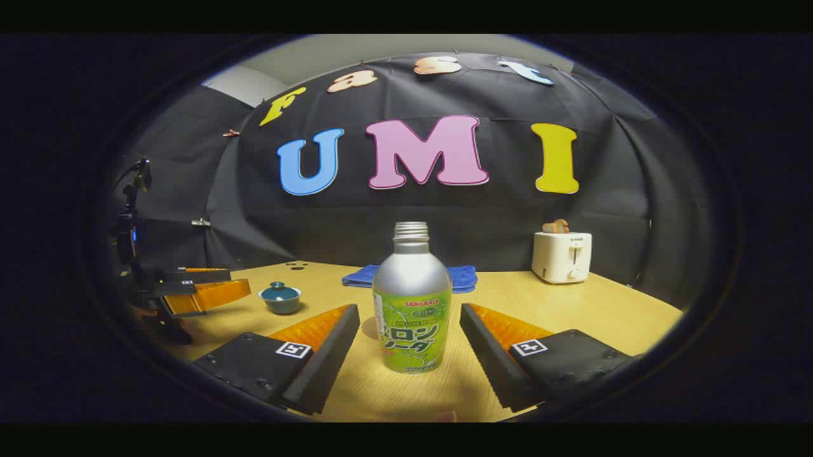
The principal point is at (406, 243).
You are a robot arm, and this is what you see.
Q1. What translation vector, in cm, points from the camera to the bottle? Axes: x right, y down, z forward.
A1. (0.3, 3.2, 14.8)

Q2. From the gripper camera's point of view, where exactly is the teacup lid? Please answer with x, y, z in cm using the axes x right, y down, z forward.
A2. (-25.4, 10.3, 30.1)

